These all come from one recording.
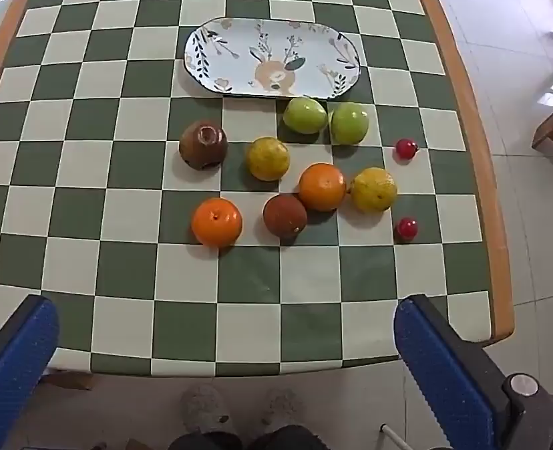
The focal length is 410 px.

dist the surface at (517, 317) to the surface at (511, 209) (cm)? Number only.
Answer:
41.2
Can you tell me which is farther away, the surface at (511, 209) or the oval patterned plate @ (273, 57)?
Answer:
surface at (511, 209)
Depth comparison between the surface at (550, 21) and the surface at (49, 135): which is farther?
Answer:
surface at (550, 21)
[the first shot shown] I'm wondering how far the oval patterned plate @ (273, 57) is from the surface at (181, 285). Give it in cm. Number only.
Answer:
37.7
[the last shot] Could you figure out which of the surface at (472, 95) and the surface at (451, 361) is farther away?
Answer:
surface at (472, 95)
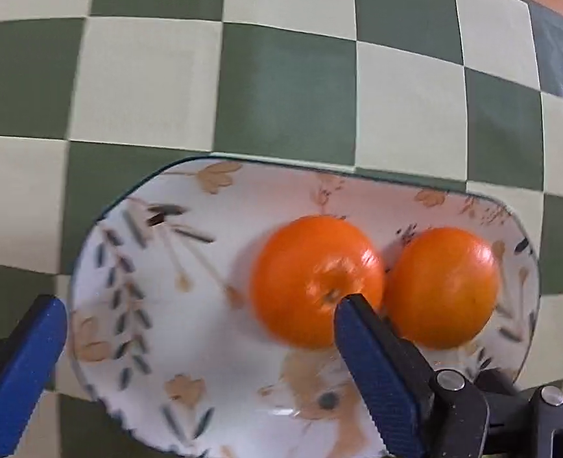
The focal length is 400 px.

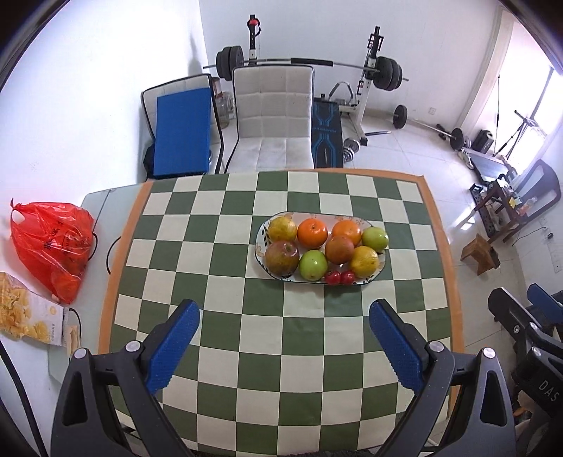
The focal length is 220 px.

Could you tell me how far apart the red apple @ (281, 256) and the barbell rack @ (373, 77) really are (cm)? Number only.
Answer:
186.1
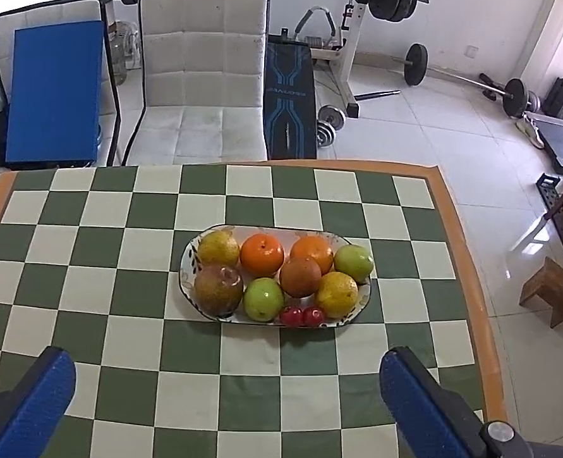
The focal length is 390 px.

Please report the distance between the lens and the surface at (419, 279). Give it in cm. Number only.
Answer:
60.6
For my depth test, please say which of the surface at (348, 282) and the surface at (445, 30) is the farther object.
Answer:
surface at (445, 30)
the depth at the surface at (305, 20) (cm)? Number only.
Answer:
200.8
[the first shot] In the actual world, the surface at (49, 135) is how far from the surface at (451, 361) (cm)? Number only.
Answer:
61.3
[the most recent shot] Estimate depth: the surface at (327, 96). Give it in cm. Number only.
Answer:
214.1
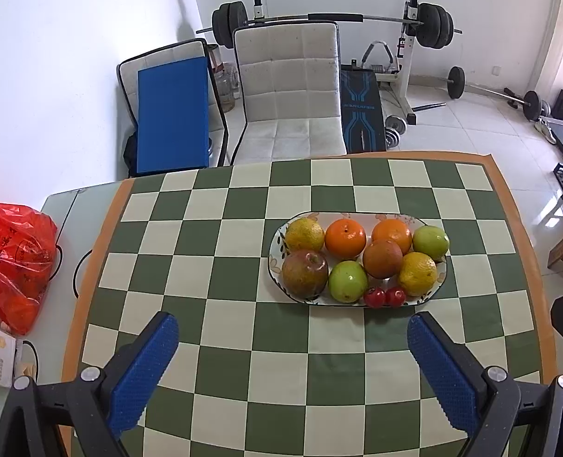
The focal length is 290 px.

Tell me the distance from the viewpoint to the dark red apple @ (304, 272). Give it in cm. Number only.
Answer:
36.0
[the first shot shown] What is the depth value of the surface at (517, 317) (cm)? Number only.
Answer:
129.9
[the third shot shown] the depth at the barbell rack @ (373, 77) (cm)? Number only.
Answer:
133.5
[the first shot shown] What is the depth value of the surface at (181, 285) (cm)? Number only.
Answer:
50.5
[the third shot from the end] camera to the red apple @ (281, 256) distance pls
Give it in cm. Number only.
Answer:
37.7
